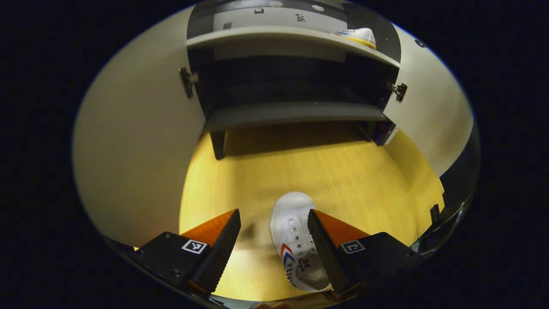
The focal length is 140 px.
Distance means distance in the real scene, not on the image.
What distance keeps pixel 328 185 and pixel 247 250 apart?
21.7 cm

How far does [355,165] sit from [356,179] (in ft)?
0.163

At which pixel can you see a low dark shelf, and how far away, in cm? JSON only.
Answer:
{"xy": [291, 113], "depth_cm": 23.8}

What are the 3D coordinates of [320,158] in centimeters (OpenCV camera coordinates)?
(11.3, 0.7, 32.1)

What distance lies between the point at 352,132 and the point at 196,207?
1.617 ft

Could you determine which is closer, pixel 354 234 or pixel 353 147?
pixel 354 234

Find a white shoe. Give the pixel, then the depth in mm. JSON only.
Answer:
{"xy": [295, 240], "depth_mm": 168}

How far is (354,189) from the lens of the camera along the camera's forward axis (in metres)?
0.259

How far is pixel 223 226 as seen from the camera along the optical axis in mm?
99

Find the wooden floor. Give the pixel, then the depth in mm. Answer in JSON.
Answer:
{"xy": [343, 180], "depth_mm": 276}

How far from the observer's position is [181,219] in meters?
0.211

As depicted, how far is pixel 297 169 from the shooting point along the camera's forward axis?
300mm

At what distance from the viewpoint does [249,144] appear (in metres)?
0.347

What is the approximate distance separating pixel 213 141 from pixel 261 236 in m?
0.238

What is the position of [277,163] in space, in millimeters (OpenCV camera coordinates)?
(7, 20, 310)

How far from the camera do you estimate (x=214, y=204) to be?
24.6cm

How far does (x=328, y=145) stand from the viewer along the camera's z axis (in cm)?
35.0

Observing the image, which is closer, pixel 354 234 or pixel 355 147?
pixel 354 234

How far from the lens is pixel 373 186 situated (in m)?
0.264

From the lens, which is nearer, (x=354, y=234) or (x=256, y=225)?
(x=354, y=234)
